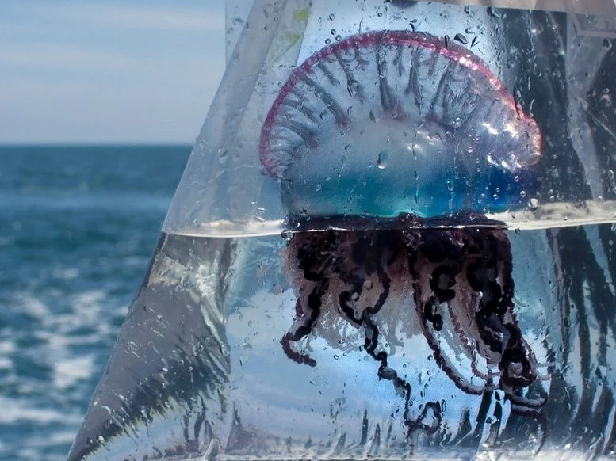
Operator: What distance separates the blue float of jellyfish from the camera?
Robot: Estimated at 64.3 cm.
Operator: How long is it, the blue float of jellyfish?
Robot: close to 10.6 cm
